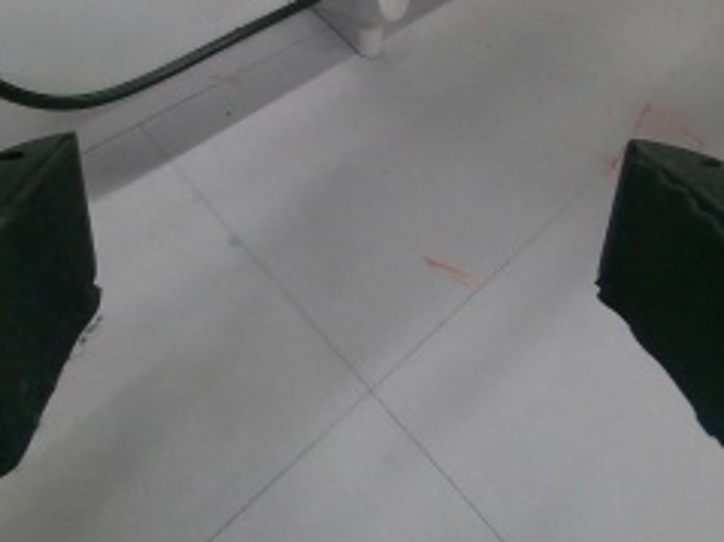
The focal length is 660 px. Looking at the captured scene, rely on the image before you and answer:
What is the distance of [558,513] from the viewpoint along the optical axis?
0.163 m

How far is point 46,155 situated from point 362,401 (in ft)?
0.314

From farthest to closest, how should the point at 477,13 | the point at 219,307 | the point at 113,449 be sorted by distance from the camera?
the point at 477,13 → the point at 219,307 → the point at 113,449

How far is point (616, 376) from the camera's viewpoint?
185mm

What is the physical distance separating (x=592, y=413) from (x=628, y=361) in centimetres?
2.1

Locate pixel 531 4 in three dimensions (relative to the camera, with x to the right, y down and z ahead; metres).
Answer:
(0.063, -0.100, 0.246)

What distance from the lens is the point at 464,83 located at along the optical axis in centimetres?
21.6

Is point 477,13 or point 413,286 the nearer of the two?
point 413,286

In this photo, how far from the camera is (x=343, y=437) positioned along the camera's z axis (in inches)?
6.03

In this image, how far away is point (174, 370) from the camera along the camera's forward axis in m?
0.147

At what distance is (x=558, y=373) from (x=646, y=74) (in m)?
0.133

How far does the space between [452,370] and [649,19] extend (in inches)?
7.16

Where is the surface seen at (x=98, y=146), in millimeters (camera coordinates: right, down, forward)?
(-69, -32, 165)

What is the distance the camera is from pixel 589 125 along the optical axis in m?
0.226

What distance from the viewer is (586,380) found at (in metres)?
0.181

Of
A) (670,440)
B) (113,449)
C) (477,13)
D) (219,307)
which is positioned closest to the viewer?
(113,449)

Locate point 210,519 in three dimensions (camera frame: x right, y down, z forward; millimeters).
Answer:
(-32, 51, 137)

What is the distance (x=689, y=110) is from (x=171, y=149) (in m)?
0.188

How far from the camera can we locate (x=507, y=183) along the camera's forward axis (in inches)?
7.99

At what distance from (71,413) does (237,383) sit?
0.036m

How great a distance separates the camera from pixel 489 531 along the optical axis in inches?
6.10

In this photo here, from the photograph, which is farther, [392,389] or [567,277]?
[567,277]

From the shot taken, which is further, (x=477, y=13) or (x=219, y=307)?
(x=477, y=13)
